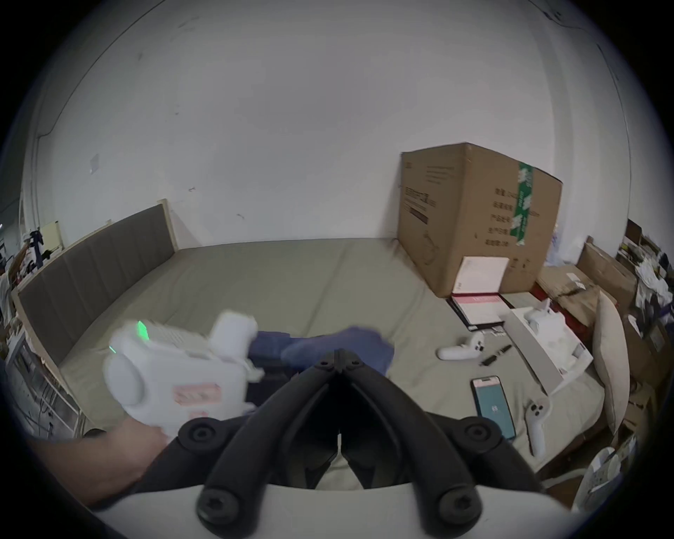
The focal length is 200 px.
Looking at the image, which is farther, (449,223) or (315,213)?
(315,213)

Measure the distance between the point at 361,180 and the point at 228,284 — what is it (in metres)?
0.83

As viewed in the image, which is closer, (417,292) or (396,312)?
(396,312)

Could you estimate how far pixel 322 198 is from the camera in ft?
3.42

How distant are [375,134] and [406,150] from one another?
0.19 metres

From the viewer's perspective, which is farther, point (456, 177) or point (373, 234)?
point (373, 234)

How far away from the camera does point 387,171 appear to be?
3.206 feet

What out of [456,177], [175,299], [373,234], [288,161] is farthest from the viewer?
[373,234]

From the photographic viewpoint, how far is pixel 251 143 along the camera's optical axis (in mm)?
881

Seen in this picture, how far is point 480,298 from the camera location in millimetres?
578

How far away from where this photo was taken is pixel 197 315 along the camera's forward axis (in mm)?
539

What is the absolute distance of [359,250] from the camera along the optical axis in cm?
97.9

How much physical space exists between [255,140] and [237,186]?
0.912 feet

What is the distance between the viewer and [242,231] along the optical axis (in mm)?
1115

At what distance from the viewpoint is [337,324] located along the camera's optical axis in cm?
52.2

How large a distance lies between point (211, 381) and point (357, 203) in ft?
3.48

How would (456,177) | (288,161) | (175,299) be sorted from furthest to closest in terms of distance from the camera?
(288,161) → (175,299) → (456,177)

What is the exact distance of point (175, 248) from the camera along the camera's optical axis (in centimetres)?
111.4

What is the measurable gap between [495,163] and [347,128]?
2.458 ft

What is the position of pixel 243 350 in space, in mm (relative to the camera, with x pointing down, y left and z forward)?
(82, 95, 177)

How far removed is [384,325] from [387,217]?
75.3 cm

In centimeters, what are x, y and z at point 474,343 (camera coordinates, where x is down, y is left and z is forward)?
(17.6, -32.8, 38.1)

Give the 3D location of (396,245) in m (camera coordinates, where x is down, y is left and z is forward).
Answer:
(-0.129, -0.319, 1.033)
